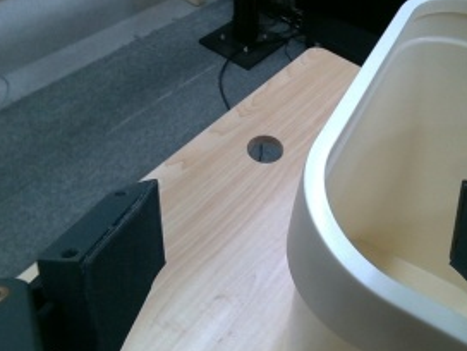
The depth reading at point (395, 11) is 4.4 ft.
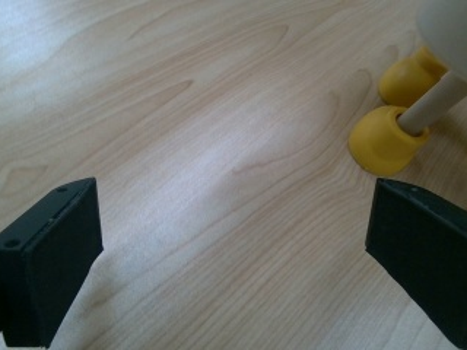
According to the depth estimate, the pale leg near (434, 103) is 0.5 ft from the camera.
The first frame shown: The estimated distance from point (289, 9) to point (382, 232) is 5.5 ft.
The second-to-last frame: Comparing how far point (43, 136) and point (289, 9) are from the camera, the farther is point (289, 9).
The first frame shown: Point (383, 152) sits 0.9 ft from the camera.
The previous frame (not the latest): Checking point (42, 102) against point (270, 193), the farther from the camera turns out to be point (42, 102).
